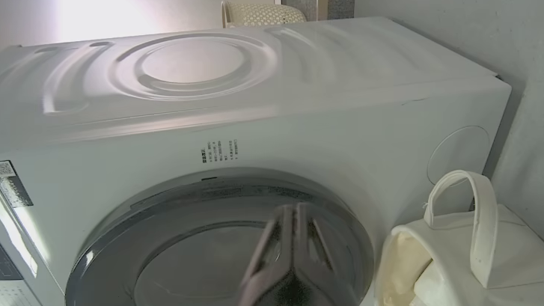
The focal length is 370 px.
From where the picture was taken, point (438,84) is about 51 centimetres away.
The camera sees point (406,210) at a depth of 58 centimetres.
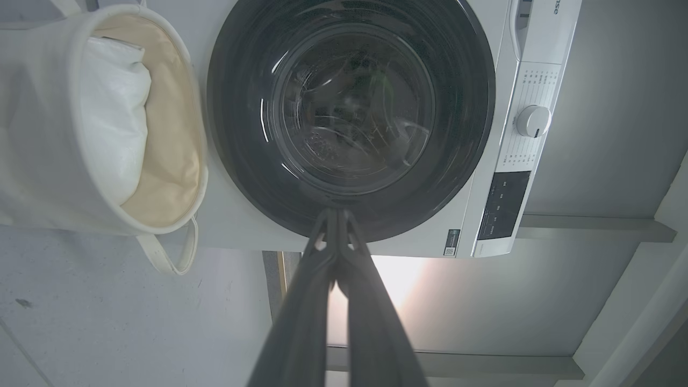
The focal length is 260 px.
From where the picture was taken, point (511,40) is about 41 centimetres away.
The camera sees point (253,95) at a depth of 46 centimetres.
